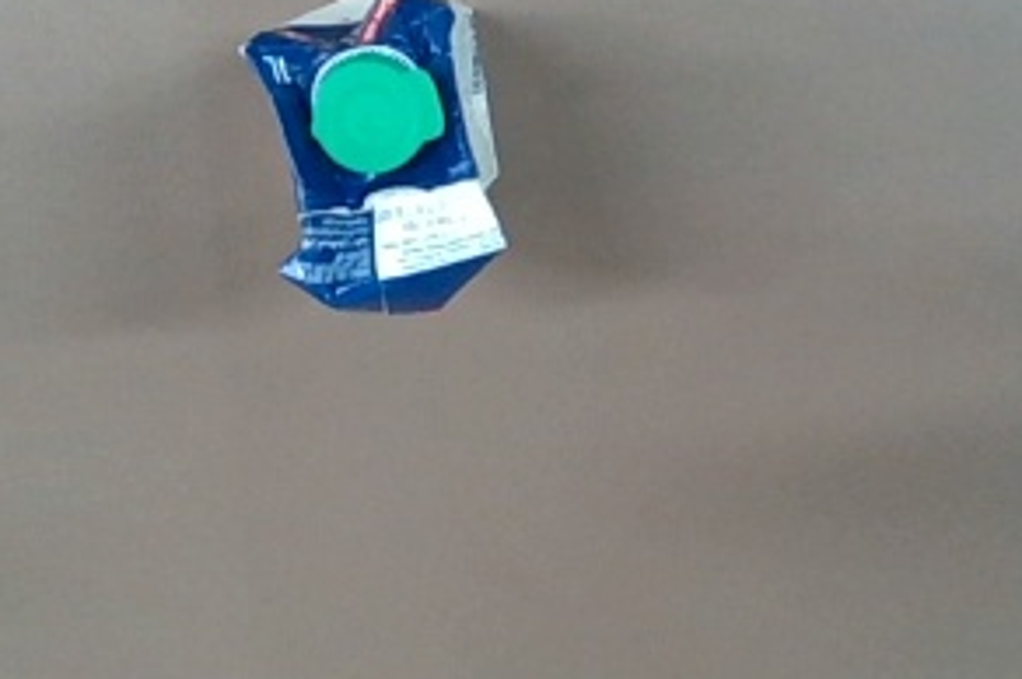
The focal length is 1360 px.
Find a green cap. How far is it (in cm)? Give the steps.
Location: (376, 106)
Edges: (313, 110), (442, 110)
Size in the image = 442 - 313 = 129 px
Actual size ≈ 3.4 cm
Depth = focal length · actual size / size in the image = 1360 · 3.4 / 129 = 35.8 cm
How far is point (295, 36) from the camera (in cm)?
37.5
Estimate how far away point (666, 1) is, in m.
0.543
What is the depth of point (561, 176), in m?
0.556
